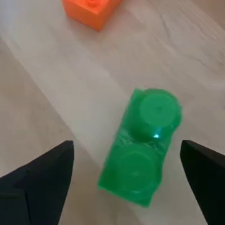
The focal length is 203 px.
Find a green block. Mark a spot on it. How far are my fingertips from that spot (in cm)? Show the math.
Where the fingertips would meet: at (127, 147), depth ≈ 10.9 cm
Green block: at (141, 147), depth ≈ 10.3 cm
Forward = object depth − fingertip depth = 10.3 − 10.9 = -0.6 cm
Right of the fingertips ≈ 0.7 cm
Down from the fingertips ≈ -0.1 cm
Straight-line distance = √(forward² + right² + down²) = √((-0.6)² + 0.7² + (-0.1)²) = 0.9 cm
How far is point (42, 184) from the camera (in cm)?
6.8
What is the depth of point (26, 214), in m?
0.057
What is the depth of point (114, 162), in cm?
10.2
